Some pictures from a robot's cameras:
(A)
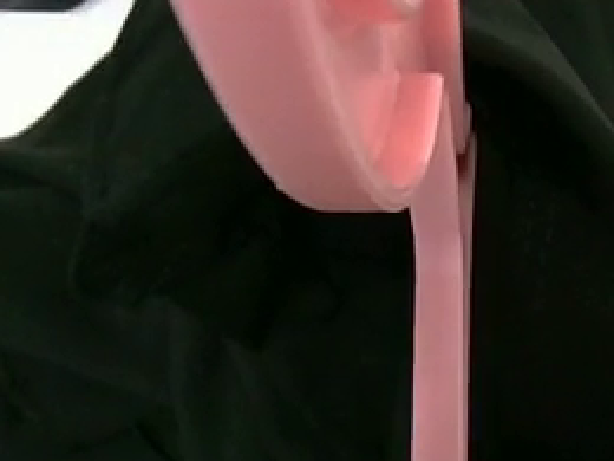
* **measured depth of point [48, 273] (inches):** 11.1
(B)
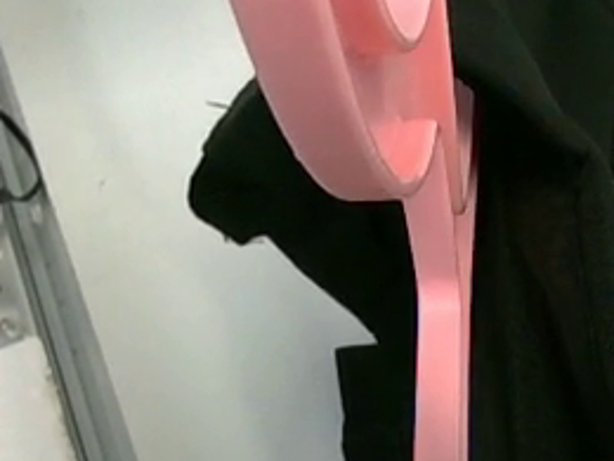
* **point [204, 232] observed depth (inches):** 25.5
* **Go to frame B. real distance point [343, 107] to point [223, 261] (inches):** 22.2
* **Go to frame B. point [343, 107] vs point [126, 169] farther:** point [126, 169]
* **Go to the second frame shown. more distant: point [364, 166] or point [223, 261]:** point [223, 261]
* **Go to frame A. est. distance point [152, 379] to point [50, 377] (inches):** 1.5
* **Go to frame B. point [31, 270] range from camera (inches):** 25.6
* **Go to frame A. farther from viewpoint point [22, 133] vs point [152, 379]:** point [22, 133]
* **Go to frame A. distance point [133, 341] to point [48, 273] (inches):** 1.3
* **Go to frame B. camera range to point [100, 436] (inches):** 23.2
